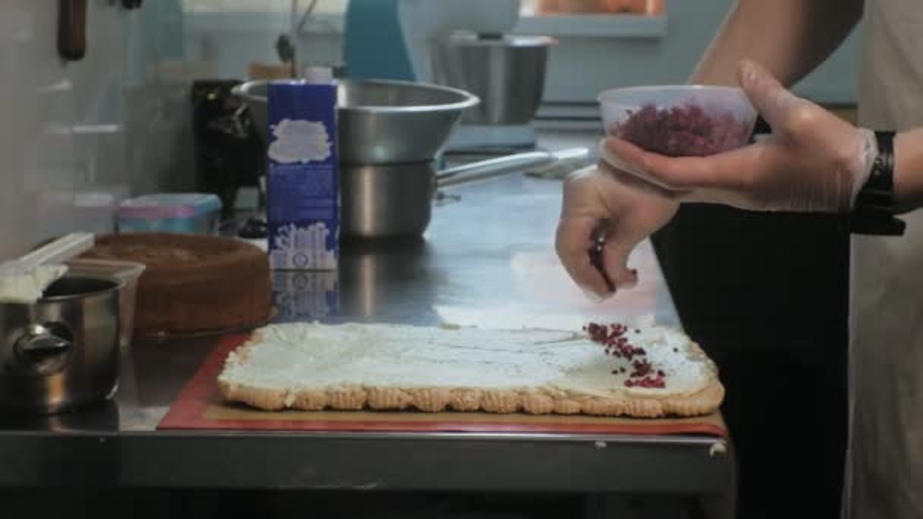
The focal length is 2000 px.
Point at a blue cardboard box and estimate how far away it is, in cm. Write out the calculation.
Location: (302, 176)
Edges: (301, 81), (304, 269)
Size in pixels = √((304 − 301)² + (269 − 81)²) = 188 px
Real size ≈ 19.1 cm
Distance from the camera = focal length × real size ÷ size in pixels = 2000 × 19.1 ÷ 188 = 203.2 cm
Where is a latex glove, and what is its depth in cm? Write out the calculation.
Location: (767, 164)
Edges: (606, 158), (876, 152)
Size in pixels = √((876 − 606)² + (158 − 152)²) = 270 px
Real size ≈ 21.5 cm
Distance from the camera = focal length × real size ÷ size in pixels = 2000 × 21.5 ÷ 270 = 159.3 cm
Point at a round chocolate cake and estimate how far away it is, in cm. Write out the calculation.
Location: (192, 281)
Edges: (84, 255), (269, 299)
Size in pixels = √((269 − 84)² + (299 − 255)²) = 190 px
Real size ≈ 17.4 cm
Distance from the camera = focal length × real size ÷ size in pixels = 2000 × 17.4 ÷ 190 = 183.2 cm
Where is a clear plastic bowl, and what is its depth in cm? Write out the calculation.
Location: (679, 119)
Edges: (603, 114), (755, 122)
Size in pixels = √((755 − 603)² + (122 − 114)²) = 152 px
Real size ≈ 12.2 cm
Distance from the camera = focal length × real size ÷ size in pixels = 2000 × 12.2 ÷ 152 = 160.5 cm
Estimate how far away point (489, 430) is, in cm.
157.1
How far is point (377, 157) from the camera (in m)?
2.18
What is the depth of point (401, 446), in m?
1.55
